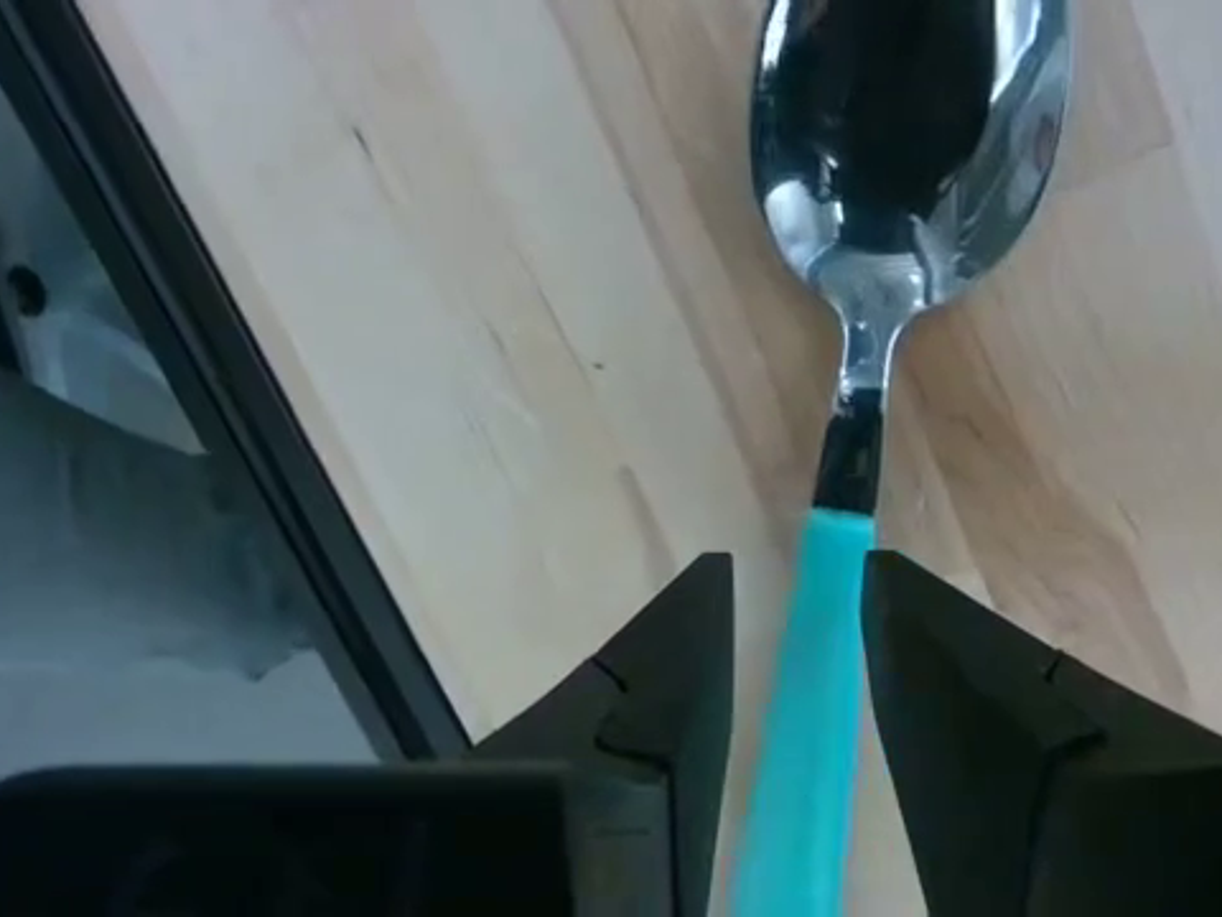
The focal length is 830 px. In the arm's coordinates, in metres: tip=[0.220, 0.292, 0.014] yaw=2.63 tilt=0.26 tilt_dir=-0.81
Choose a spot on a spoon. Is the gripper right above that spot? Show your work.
Spoon: pixel (912, 87)
Spot straight below the gripper: (824, 576)
Gap right in the picture: about 0.008 m
Gap up in the picture: about 0.063 m
Picture right, in the arm's axes = (cos(yaw), sin(yaw)) = (cos(2.63), sin(2.63)) = (-0.872, 0.490)
Picture up, in the arm's axes = (-sin(yaw), cos(yaw)) = (-0.490, -0.872)
Move = gap right * picture right + gap up * picture up = 0.008 * (-0.872, 0.490) + 0.063 * (-0.490, -0.872) = (-0.038, -0.051) m
Target = tip + move = (0.220, 0.292) + (-0.038, -0.051) = (0.182, 0.241) m
Length of the move = sqrt((-0.038)^2 + (-0.051)^2) = 0.064 m
Lined up (within 0.02 m)? 0.064 >= 0.02, so no
